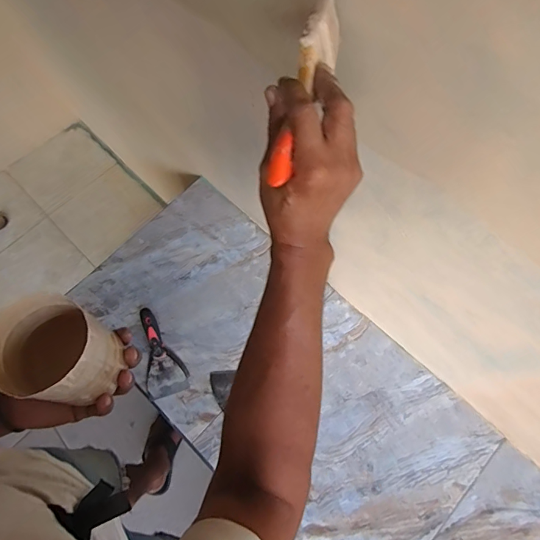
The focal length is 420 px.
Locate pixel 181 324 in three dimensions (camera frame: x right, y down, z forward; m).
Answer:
(-0.214, 0.132, 1.007)

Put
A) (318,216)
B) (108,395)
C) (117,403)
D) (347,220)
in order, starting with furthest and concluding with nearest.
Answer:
(117,403), (347,220), (108,395), (318,216)

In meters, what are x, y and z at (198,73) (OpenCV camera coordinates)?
(-0.285, -0.788, 1.665)

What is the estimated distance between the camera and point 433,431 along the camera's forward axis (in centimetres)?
91.4

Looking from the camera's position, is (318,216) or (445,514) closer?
(318,216)

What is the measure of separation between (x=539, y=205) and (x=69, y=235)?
5.627 feet

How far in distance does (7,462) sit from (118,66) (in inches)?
60.72

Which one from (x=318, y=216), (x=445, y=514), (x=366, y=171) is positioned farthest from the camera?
(x=445, y=514)

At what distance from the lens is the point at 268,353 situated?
14.39 inches

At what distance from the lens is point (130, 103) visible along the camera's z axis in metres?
1.741

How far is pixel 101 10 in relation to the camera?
1.467 m

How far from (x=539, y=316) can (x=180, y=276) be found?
77.0 centimetres

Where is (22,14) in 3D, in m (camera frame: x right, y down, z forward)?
(-0.848, -0.875, 1.425)

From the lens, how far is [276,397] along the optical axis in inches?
13.94

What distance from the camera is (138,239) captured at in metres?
1.065

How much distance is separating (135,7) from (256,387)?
5.162 ft

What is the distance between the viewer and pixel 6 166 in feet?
5.703

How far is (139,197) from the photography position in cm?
182.2

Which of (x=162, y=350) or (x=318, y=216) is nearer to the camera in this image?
(x=318, y=216)

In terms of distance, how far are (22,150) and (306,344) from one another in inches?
72.02

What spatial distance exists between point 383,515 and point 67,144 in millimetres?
1789

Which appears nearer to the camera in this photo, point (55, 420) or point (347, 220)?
point (55, 420)

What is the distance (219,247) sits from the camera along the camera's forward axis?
3.527 ft
